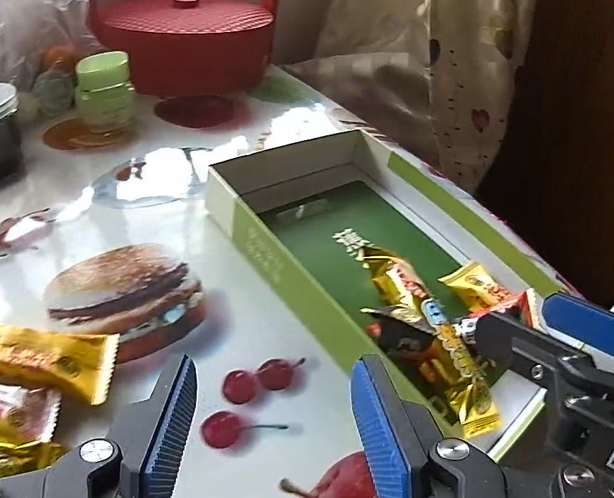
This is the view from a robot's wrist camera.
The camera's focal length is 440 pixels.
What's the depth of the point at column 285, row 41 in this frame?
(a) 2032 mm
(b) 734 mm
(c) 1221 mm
b
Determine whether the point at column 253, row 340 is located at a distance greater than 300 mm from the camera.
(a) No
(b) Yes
a
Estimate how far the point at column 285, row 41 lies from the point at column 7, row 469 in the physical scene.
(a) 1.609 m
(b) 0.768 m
b
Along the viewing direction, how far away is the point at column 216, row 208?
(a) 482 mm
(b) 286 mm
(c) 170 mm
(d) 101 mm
b
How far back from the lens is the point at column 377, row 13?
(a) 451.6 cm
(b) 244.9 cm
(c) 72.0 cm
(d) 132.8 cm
c
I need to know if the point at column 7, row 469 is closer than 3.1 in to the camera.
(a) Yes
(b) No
b
